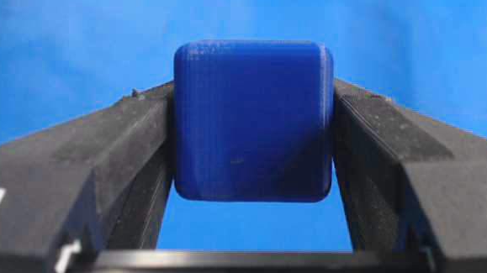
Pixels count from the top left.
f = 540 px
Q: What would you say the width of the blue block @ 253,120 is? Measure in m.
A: about 0.042 m
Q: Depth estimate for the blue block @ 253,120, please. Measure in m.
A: about 0.140 m
